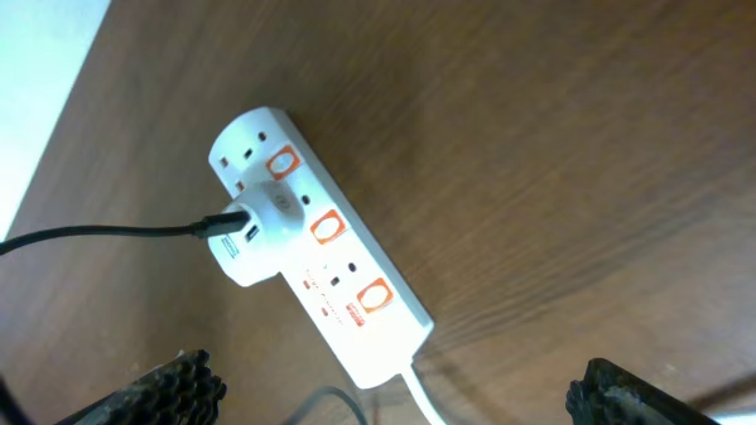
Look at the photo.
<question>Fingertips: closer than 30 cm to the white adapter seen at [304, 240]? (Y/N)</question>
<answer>Y</answer>
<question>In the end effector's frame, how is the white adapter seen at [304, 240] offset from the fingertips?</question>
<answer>6.5 cm to the left; 5.1 cm down; 17.3 cm forward</answer>
